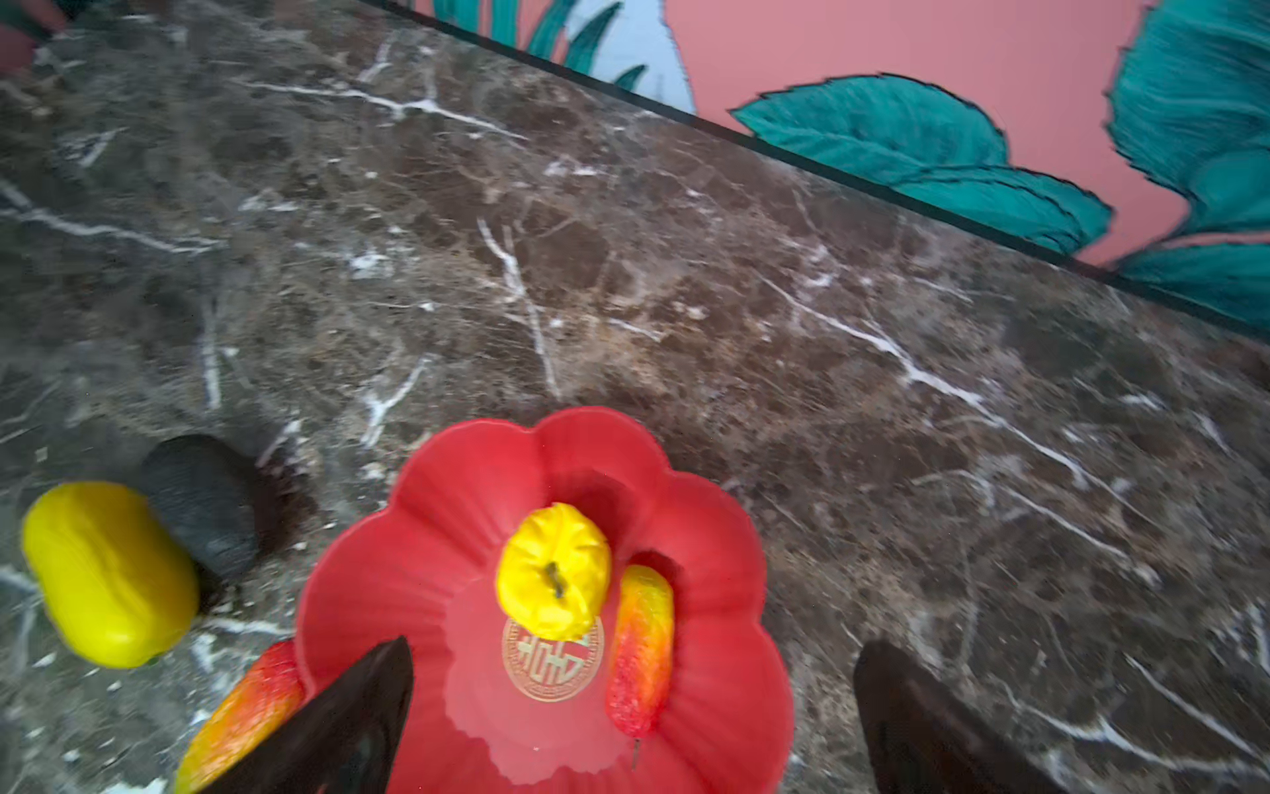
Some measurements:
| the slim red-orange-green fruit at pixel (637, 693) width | 32 mm. |
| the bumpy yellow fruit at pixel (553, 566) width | 57 mm. |
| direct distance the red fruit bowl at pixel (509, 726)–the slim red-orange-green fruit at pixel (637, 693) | 81 mm. |
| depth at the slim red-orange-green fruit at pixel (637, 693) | 232 mm. |
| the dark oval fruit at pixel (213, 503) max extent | 87 mm. |
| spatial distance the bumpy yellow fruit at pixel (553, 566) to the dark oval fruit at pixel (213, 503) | 203 mm. |
